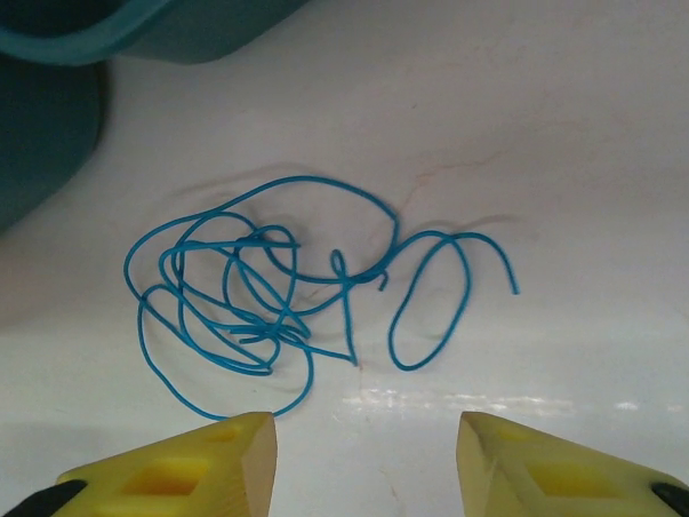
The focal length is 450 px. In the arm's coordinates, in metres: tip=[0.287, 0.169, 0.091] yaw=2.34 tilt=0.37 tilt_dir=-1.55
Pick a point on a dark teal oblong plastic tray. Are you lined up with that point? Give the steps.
Dark teal oblong plastic tray: at (155, 23)
Going straight down, the gripper lands at: (423, 321)
Offset right in the image ≈ -0.054 m
Offset up in the image ≈ 0.087 m
Image right, in the arm's axes = (cos(yaw), sin(yaw)) = (cos(2.34), sin(2.34)) = (-0.696, 0.718)
Image up, in the arm's axes = (-sin(yaw), cos(yaw)) = (-0.718, -0.696)
Move = offset right × image right + offset up × image up = -0.054 × (-0.696, 0.718) + 0.087 × (-0.718, -0.696) = (-0.025, -0.099) m
Goal = tip + move = (0.287, 0.169) + (-0.025, -0.099) = (0.262, 0.070) m
Distance to move = √((-0.025)² + (-0.099)²) = 0.102 m
Lined up (within 0.02 m)? 0.102 ≥ 0.02, so no
